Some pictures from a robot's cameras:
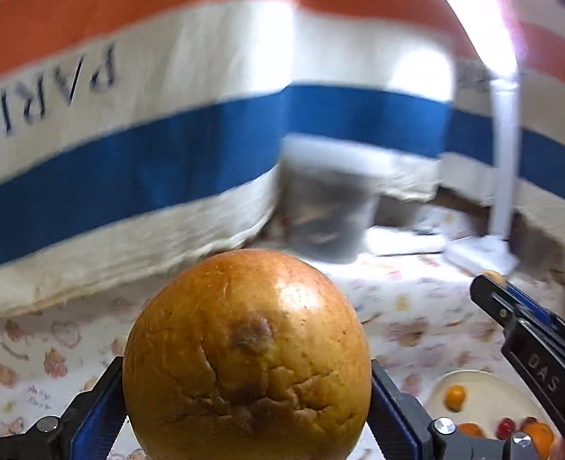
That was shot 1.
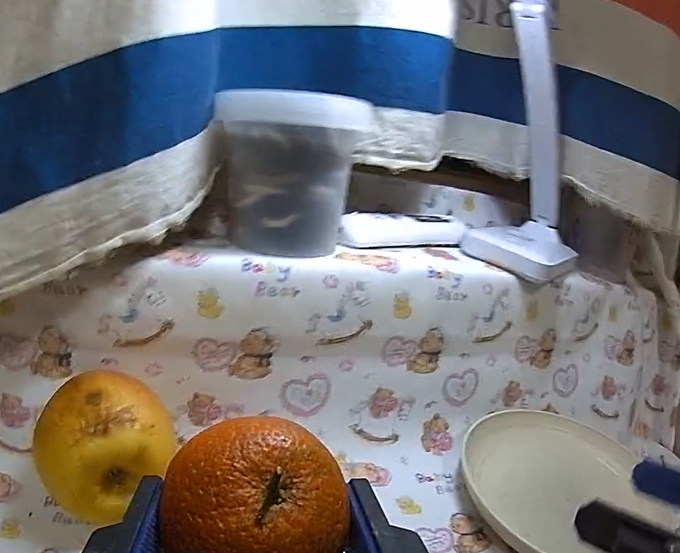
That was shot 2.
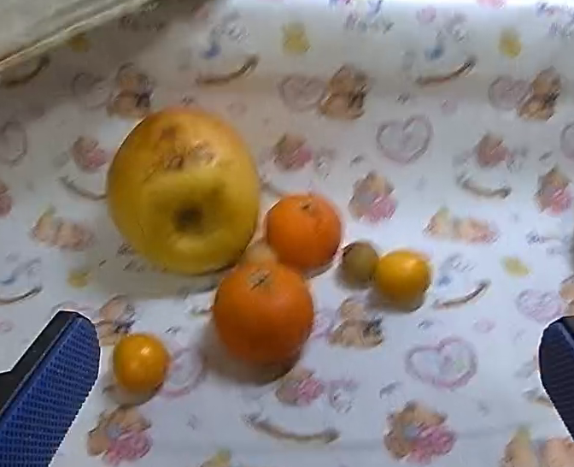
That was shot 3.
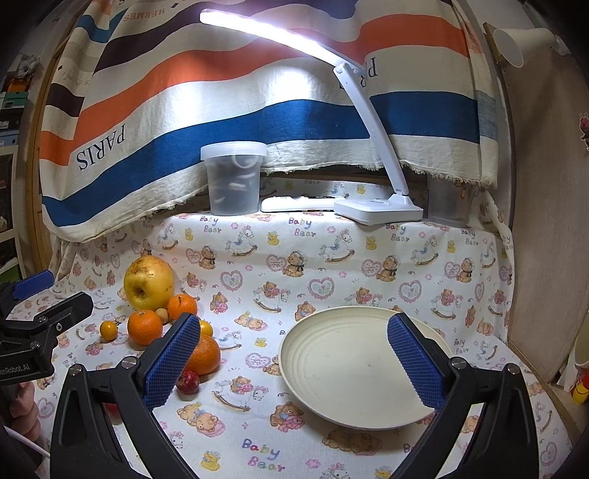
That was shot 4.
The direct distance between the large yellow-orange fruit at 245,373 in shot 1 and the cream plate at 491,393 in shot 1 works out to 403 millimeters.
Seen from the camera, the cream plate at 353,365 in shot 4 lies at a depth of 220 millimeters.
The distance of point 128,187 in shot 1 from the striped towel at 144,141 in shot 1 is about 33 millimeters.
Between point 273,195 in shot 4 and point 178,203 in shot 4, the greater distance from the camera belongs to point 273,195 in shot 4.
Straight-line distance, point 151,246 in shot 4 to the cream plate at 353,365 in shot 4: 359 millimeters.
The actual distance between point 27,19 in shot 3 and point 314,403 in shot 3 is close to 237 millimeters.
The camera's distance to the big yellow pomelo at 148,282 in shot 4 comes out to 270 millimeters.
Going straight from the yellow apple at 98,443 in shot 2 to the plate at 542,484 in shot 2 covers 319 millimeters.
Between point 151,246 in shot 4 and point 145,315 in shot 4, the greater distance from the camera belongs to point 151,246 in shot 4.
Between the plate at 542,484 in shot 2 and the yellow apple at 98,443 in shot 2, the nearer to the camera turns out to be the yellow apple.
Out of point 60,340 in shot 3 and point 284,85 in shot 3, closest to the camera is point 60,340 in shot 3.
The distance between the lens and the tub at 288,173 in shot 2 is 281 millimeters.
